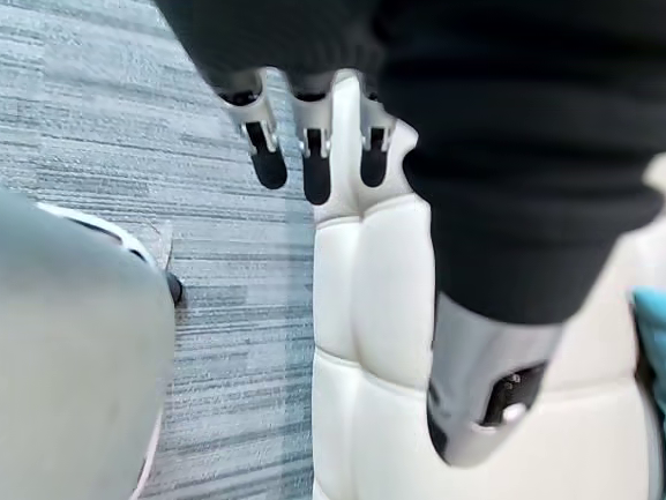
Let me know whether pixel [163, 141] is farther from the camera than 0.3 m. Answer yes or no.
Yes.
From this vantage point, how far off is pixel [157, 448] in metres? Just the number.
0.576
Q: distance between pixel [157, 448] and pixel [652, 410] in metres? Just the number.
0.708
How far back from the lens is pixel [227, 333] in metres? Just the number.
0.636
1 m: is pixel [37, 187] farther than that from the camera? Answer yes or no.
No.
distance camera pixel [652, 410]
Measure in metres. Just the number.
0.405
From this vantage point, how far off is pixel [20, 265] in metres? Just the number.
0.160
What's the depth to pixel [282, 25] in metres? Just the number.
0.063
